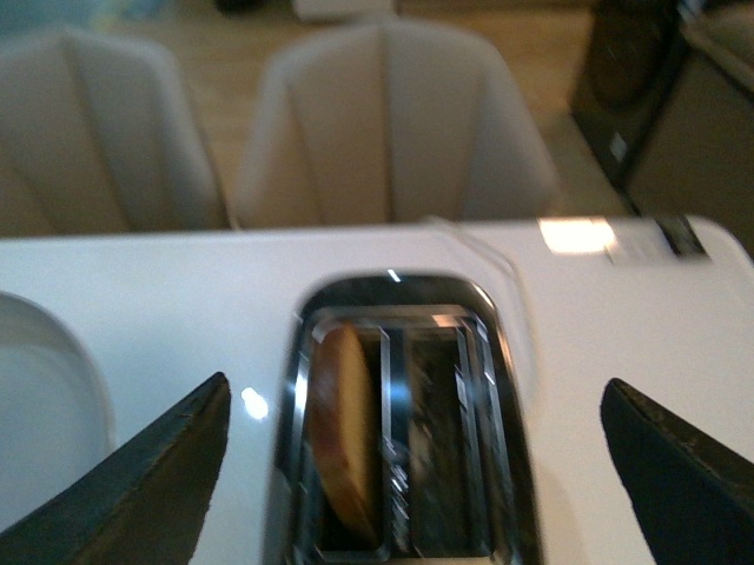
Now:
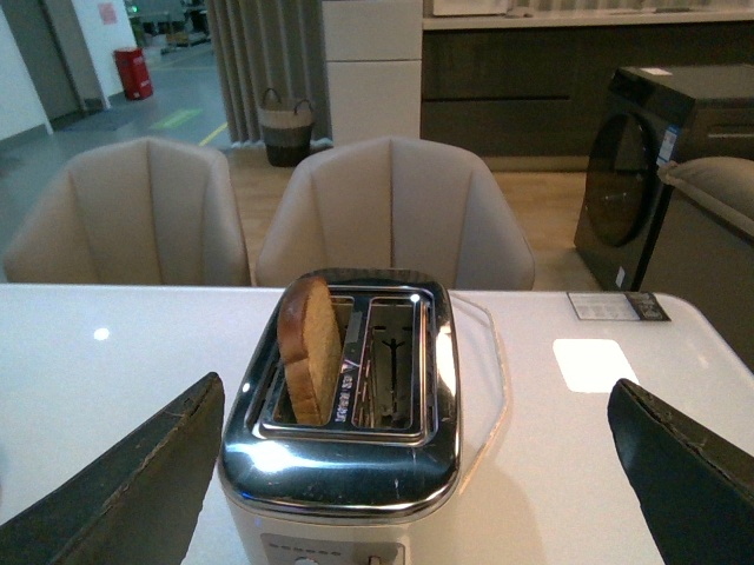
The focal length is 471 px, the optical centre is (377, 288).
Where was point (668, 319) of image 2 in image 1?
[708, 258]
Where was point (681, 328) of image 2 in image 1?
[723, 271]
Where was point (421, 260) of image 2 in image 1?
[423, 177]
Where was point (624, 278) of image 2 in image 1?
[626, 151]
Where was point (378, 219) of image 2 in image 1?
[372, 130]
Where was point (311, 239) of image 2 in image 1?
[295, 162]
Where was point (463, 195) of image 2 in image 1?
[474, 99]
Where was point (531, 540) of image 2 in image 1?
[574, 545]
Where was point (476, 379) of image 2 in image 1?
hidden
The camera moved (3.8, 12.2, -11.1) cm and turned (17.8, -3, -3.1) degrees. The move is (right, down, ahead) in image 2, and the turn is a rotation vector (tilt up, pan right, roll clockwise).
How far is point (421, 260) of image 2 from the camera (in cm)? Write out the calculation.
In image 1: (423, 177)
Lens distortion: small
Without the rotation = (423, 177) rotated by (-17.8, 3, 3.1) degrees = (449, 328)
Shift in y = 328 - 260 = 68 px
Pixels from centre = 328 - 288 = 40 px
Depth = (focal length * move down - pixels from centre * move ahead) / shift = (471 * 12.2 - 40 * (-11.1)) / 68 = (5746.2 - (-444)) / 68 = 6190.2 / 68 = 91.0 cm
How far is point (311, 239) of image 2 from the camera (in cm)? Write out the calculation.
In image 1: (295, 162)
Lens distortion: small
Without the rotation = (295, 162) rotated by (-17.8, 3, 3.1) degrees = (325, 308)
Shift in y = 308 - 239 = 69 px
Pixels from centre = 308 - 288 = 20 px
Depth = (focal length * move down - pixels from centre * move ahead) / shift = (471 * 12.2 - 20 * (-11.1)) / 69 = (5746.2 - (-222)) / 69 = 5968.2 / 69 = 86.5 cm
